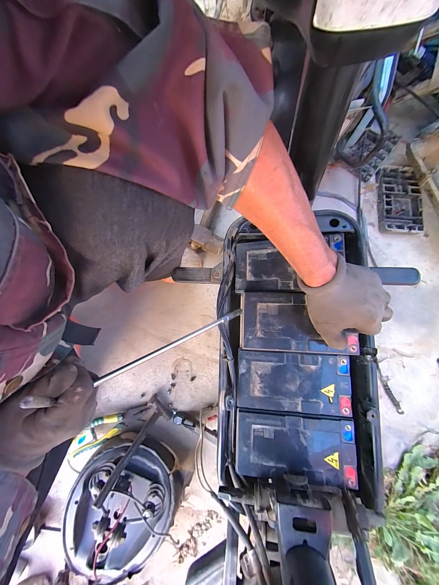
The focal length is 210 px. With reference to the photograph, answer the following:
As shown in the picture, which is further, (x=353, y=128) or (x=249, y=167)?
(x=353, y=128)

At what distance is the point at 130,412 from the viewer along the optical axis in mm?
529

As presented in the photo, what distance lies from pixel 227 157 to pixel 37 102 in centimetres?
13.4

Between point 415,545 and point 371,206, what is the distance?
2.959 ft

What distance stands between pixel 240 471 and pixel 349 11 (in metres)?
0.502

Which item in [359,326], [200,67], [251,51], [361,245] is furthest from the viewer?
[361,245]

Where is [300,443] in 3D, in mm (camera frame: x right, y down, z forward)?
(129, 240, 330)

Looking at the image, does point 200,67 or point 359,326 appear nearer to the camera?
point 200,67

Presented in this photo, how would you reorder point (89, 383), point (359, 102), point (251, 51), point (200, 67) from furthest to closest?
point (359, 102)
point (89, 383)
point (251, 51)
point (200, 67)

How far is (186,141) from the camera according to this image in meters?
0.161

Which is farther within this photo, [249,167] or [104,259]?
[249,167]

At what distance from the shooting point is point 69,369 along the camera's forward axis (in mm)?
226

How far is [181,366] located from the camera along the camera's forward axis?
0.566 metres

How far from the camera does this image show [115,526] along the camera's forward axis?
414 millimetres

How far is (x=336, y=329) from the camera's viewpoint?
27.8 centimetres

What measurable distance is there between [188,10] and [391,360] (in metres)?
0.753

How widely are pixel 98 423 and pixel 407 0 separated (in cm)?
74.9

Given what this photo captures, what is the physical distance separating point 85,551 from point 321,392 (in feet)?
1.954

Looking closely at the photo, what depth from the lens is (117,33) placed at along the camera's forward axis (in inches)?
4.25

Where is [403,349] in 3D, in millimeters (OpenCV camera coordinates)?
(511, 159, 576)

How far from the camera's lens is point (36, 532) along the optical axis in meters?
0.490

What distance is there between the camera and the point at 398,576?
0.500 meters

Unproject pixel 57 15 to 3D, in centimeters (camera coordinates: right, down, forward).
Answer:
(-7.4, -12.6, 9.4)
